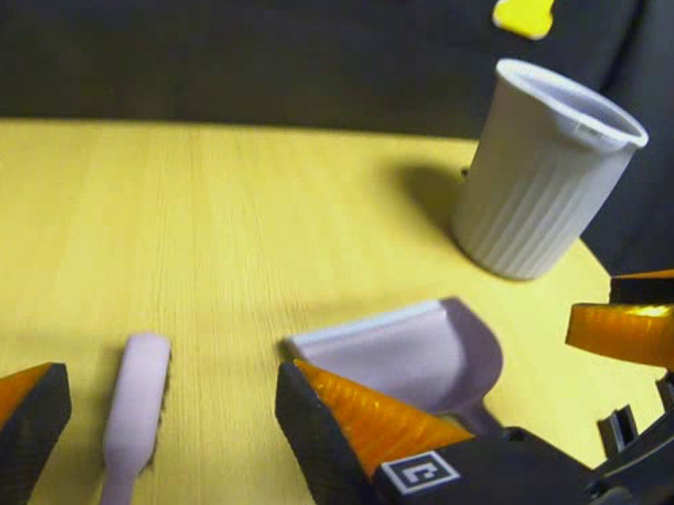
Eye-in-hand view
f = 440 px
(1) Quick one: depth of the surface at (376,178)? Reply in plain English.
Solution: The distance from the camera to the surface at (376,178) comes out to 0.721 meters.
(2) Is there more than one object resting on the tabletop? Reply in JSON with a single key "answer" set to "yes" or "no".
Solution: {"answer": "yes"}
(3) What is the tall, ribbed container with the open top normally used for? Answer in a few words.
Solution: Holding liquids or other items
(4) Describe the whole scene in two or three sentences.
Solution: A light yellowish wooden surface holds a pale ribbed container, a small dustpan-like scoop and a pale item with a rounded handle. Black and orange gripper parts reach in from the lower edges, one of them carrying a square black-and-white marker. The background is dark, with a small yellow object near the top.
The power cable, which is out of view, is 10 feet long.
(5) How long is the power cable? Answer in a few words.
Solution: 10 feet
(6) Could you tell me how far apart the desk near (141,226) and the surface at (253,432) really are? Reply in plain English.
Solution: A string stretched from the desk near (141,226) to the surface at (253,432) would measure 0.324 meters.
